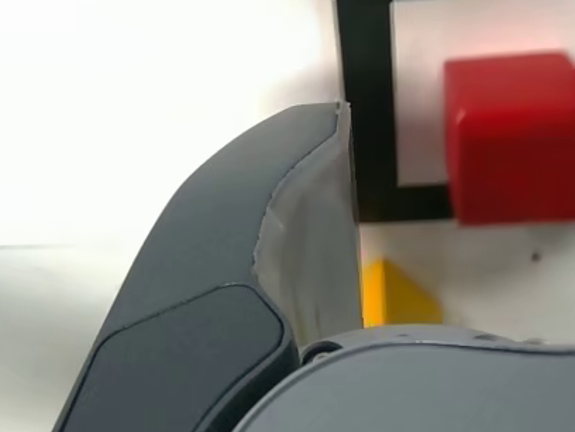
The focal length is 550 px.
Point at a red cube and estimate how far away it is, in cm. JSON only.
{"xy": [526, 116], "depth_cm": 15.0}
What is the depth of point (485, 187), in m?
0.16
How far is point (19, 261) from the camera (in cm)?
23.6
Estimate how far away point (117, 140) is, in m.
0.20
